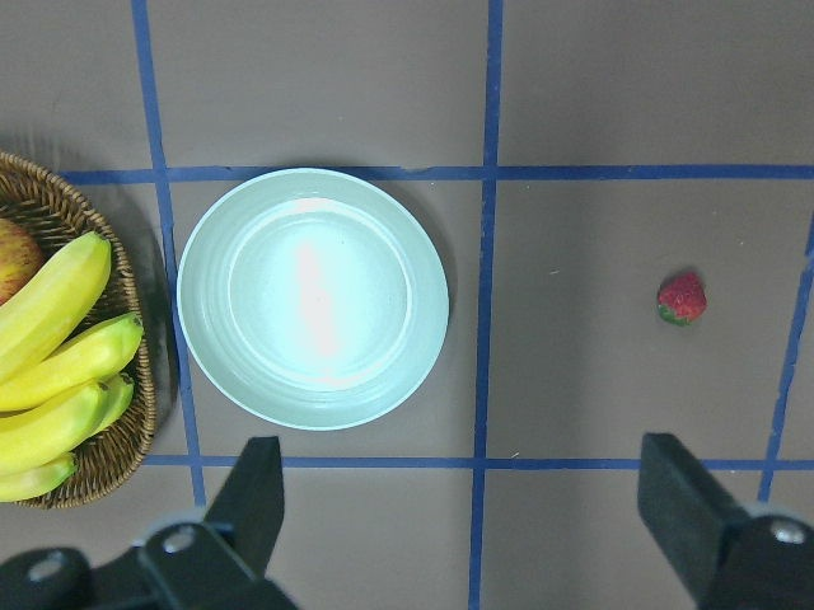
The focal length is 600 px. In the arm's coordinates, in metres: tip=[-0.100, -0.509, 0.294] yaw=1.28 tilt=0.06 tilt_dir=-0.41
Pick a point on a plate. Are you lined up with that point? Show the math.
Plate: at (314, 299)
Going straight down, the gripper lands at: (444, 249)
Offset right in the picture ≈ -0.097 m
Offset up in the picture ≈ -0.034 m
Picture right, in the arm's axes = (cos(yaw), sin(yaw)) = (cos(1.28), sin(1.28)) = (0.287, 0.958)
Picture up, in the arm's axes = (-sin(yaw), cos(yaw)) = (-0.958, 0.287)
Move = offset right × picture right + offset up × picture up = -0.097 × (0.287, 0.958) + (-0.034) × (-0.958, 0.287) = (0.005, -0.103) m
New position = tip + move = (-0.100, -0.509) + (0.005, -0.103) = (-0.095, -0.612) m
Distance to move = √(0.005² + (-0.103)²) = 0.103 m
Lined up (within 0.02 m)? 0.103 ≥ 0.02, so no
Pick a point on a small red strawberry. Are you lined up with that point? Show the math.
Small red strawberry: at (682, 301)
Going straight down, the gripper lands at: (444, 249)
Offset right in the picture ≈ 0.168 m
Offset up in the picture ≈ -0.035 m
Picture right, in the arm's axes = (cos(yaw), sin(yaw)) = (cos(1.28), sin(1.28)) = (0.287, 0.958)
Picture up, in the arm's axes = (-sin(yaw), cos(yaw)) = (-0.958, 0.287)
Move = offset right × picture right + offset up × picture up = 0.168 × (0.287, 0.958) + (-0.035) × (-0.958, 0.287) = (0.082, 0.151) m
New position = tip + move = (-0.100, -0.509) + (0.082, 0.151) = (-0.018, -0.358) m
Distance to move = √(0.082² + 0.151²) = 0.172 m
Lined up (within 0.02 m)? 0.172 ≥ 0.02, so no
